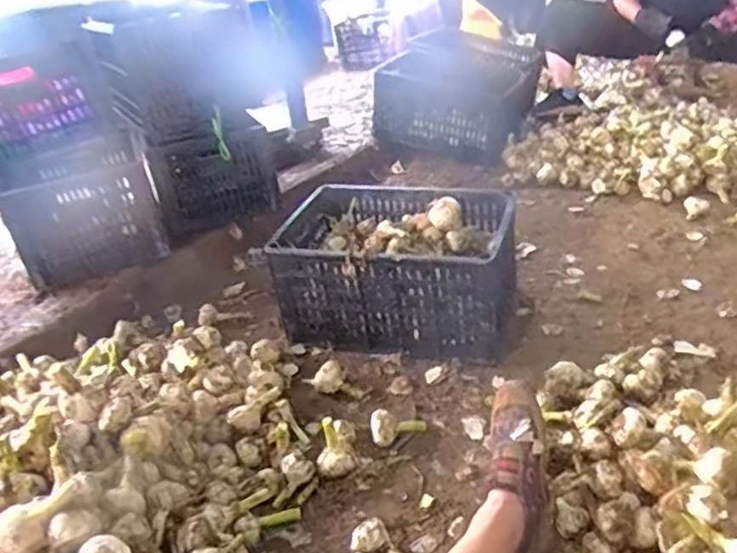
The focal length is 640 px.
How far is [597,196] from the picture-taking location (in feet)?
5.747

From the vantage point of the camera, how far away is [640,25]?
8.103ft

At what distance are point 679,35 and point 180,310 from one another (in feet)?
6.684

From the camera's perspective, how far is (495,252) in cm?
113.0

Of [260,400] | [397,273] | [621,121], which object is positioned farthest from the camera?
[621,121]

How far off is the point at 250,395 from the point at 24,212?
0.677 meters

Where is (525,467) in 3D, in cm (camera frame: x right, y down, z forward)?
(20.5, 24.8, 82.6)

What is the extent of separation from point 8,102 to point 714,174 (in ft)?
5.668

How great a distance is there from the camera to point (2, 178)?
1.626 m

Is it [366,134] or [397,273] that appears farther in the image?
[366,134]

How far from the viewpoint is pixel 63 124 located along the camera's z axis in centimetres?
146.6

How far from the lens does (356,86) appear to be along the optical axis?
9.383 ft

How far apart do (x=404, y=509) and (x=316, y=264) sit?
0.490 metres

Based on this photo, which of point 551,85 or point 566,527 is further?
point 551,85

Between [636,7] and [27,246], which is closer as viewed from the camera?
[27,246]

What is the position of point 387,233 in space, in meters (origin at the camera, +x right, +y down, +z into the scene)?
(0.040, -0.090, 1.333)

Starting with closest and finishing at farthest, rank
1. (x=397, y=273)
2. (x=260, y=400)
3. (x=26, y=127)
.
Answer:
(x=260, y=400)
(x=397, y=273)
(x=26, y=127)

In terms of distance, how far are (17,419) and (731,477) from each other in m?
1.052

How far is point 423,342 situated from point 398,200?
0.373 meters

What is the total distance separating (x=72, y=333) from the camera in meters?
1.292

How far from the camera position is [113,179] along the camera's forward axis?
1.630m

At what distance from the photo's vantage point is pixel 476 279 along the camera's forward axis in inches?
45.75

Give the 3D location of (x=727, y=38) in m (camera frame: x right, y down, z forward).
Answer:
(1.399, -0.929, 2.415)
